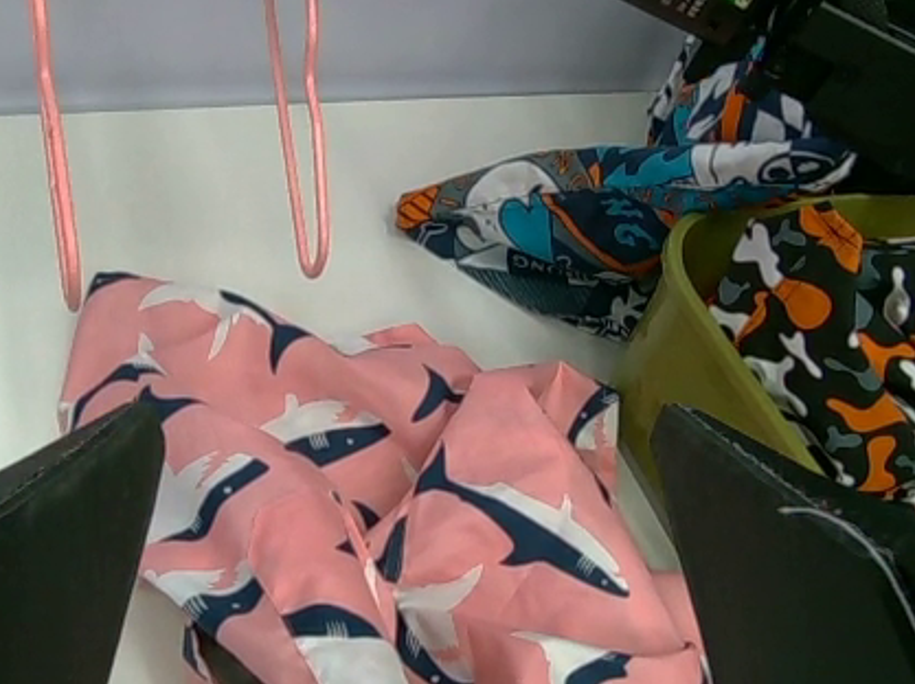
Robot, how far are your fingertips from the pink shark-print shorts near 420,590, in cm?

38.6 cm.

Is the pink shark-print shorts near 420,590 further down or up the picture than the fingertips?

Down.

